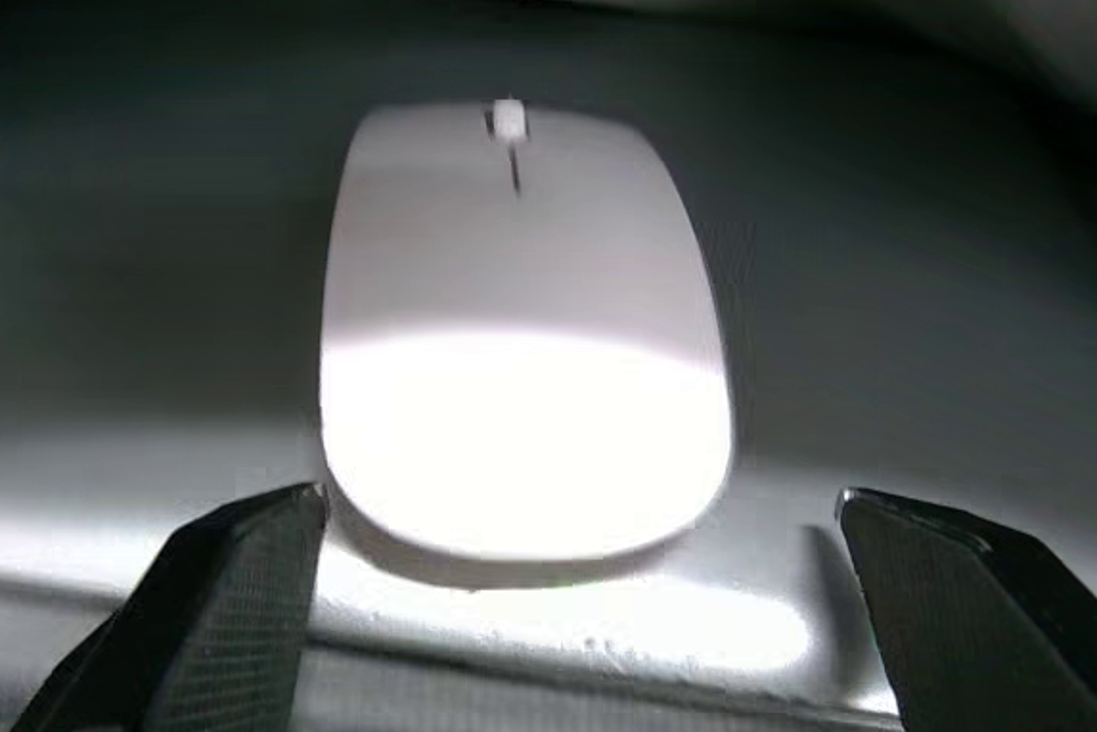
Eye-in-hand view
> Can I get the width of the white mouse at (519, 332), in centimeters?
Around 5.6cm, I'd say.
